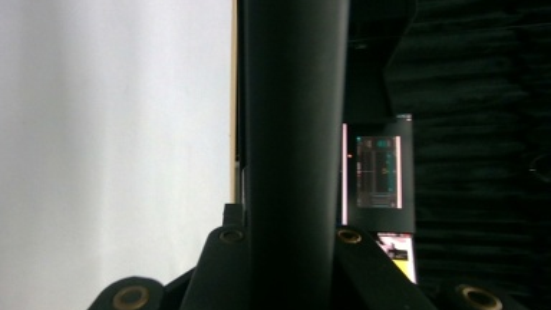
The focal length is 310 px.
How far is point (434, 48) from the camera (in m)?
2.03
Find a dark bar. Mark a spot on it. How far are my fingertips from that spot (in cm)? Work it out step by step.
Where the fingertips would meet: pixel (271, 186), depth ~ 11.2 cm
Dark bar: pixel (296, 27), depth ~ 4.1 cm
Forward = object depth - fingertip depth = 4.1 - 11.2 = -7.1 cm
Right of the fingertips ~ -0.2 cm
Down from the fingertips ~ -2.5 cm
Straight-line distance = sqrt(forward**2 + right**2 + down**2) = sqrt((-7.1)**2 + (-0.2)**2 + (-2.5)**2) = 7.5 cm
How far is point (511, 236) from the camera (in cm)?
201.5
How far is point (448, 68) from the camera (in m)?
2.02
